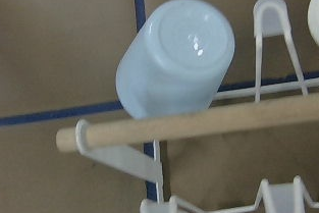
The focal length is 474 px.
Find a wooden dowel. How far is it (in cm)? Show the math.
Position in the image: (275, 117)
Opposite edges: (271, 100), (274, 126)
Size in the image = sqrt((274 - 271)^2 + (126 - 100)^2) = 26 px
True size ≈ 1.4 cm
Distance from the camera = focal length * true size / size in the image = 474 * 1.4 / 26 = 25.5 cm
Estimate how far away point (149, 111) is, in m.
0.310
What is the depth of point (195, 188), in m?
0.419
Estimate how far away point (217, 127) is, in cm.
24.9
